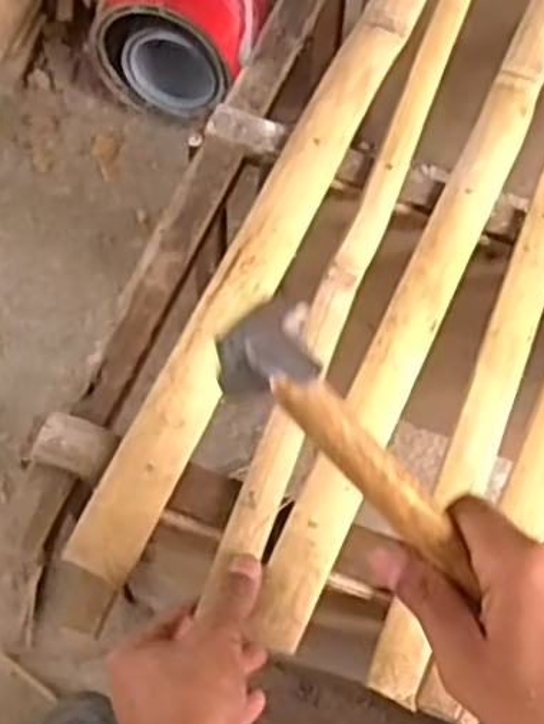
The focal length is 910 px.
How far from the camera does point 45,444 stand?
0.53 meters

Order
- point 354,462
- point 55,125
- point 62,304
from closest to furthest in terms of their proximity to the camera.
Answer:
point 354,462
point 62,304
point 55,125

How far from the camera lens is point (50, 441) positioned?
527 millimetres

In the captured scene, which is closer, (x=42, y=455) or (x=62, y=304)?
(x=42, y=455)

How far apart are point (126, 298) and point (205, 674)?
26.7 cm

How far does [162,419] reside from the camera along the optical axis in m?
0.54

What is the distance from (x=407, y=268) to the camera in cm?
59.5

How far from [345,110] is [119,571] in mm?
355

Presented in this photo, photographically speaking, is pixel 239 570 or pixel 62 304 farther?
pixel 62 304

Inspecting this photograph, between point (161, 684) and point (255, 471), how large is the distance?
144 mm

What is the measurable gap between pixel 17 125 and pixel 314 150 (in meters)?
0.49

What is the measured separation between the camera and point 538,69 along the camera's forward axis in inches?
26.81

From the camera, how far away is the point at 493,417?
545mm

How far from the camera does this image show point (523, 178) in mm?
638

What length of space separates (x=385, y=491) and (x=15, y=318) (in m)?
0.63

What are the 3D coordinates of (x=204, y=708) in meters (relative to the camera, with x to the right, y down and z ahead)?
(-0.031, 0.159, 0.402)

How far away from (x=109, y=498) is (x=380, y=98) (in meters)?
0.35

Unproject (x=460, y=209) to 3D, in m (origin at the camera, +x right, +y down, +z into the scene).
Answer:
(0.125, -0.100, 0.617)

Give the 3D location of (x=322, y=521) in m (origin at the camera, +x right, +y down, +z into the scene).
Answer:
(0.029, 0.090, 0.506)

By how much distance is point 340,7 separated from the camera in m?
0.92

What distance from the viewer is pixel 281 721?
72.3cm

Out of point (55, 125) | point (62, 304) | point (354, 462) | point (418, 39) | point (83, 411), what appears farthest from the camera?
point (55, 125)

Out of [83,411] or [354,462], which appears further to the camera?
[83,411]
